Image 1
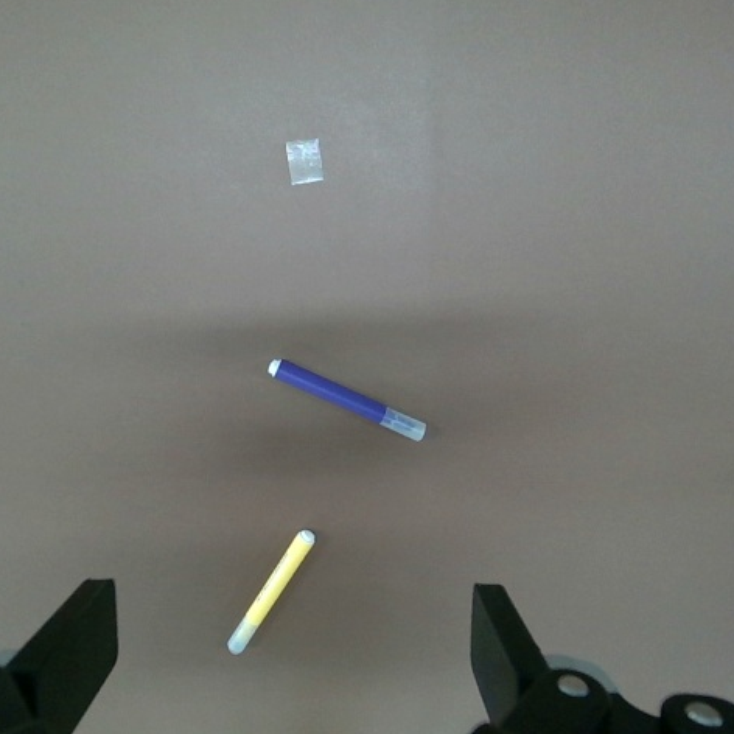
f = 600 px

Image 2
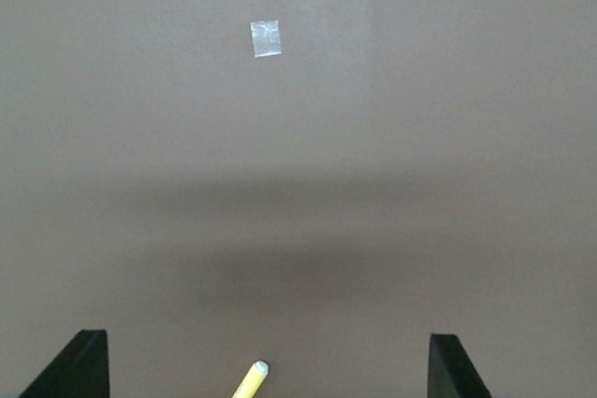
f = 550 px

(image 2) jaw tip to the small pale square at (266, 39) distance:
34.4 cm
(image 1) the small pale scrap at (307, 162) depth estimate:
43.6 cm
